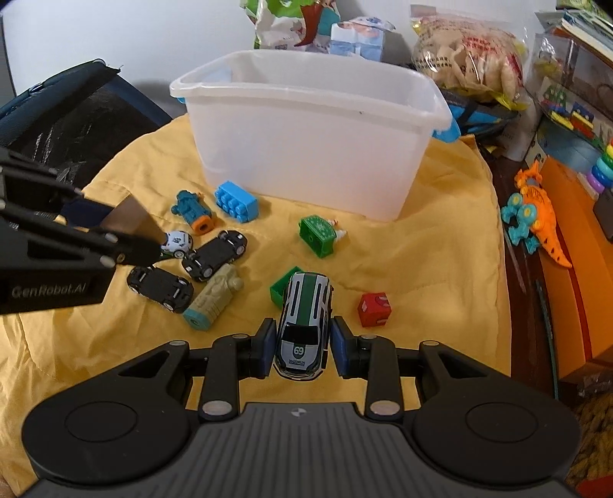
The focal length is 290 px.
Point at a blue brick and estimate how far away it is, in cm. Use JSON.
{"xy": [235, 201], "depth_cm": 27.7}
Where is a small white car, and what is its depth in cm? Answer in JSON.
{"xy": [176, 242], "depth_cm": 25.1}
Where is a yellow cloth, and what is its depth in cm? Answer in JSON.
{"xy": [421, 276], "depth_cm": 23.6}
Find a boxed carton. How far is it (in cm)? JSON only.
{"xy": [358, 36], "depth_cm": 40.2}
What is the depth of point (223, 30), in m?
0.593
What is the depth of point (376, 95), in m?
0.326
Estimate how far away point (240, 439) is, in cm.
4.5
